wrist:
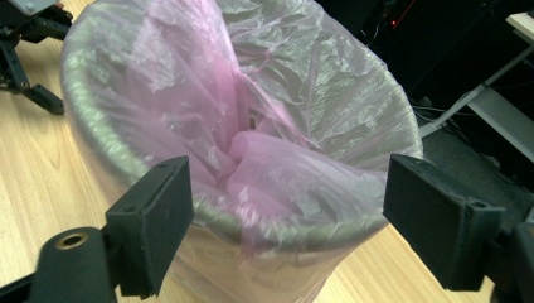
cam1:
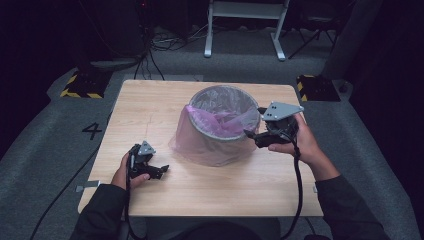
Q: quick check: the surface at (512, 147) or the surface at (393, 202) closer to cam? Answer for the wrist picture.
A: Going with the surface at (393, 202).
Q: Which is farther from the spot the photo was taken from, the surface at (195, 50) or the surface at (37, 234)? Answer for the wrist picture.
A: The surface at (37, 234) is the more distant one.
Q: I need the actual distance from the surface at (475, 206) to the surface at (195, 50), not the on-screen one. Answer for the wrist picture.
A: 6.8 in
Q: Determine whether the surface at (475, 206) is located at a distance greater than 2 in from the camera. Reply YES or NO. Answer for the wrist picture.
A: YES
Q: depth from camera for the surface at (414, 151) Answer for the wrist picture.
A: It's 7.0 in away.
